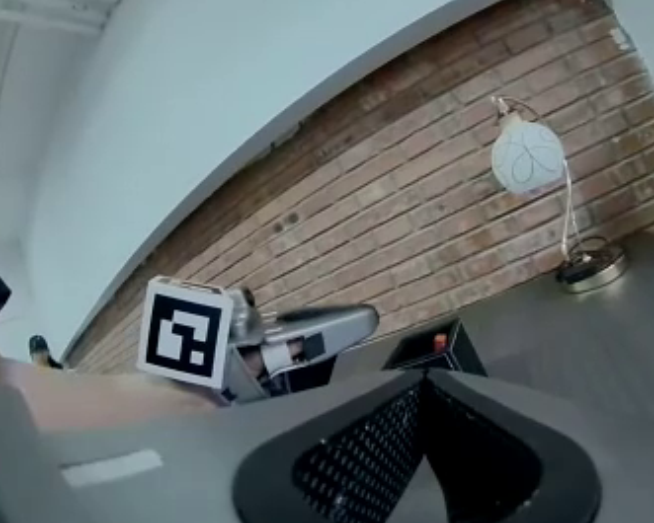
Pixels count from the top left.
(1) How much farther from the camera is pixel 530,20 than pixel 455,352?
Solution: About 172 mm.
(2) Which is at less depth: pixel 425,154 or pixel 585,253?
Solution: Pixel 585,253, it seems.
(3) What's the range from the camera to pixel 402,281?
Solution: 798 mm.
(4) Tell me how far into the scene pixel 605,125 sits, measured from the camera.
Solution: Somewhere near 432 mm.
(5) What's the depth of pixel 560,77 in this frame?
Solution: Close to 466 mm.
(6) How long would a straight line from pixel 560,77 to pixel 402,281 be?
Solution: Looks like 669 mm.
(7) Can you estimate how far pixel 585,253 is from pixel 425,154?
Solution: I'd say 450 mm.
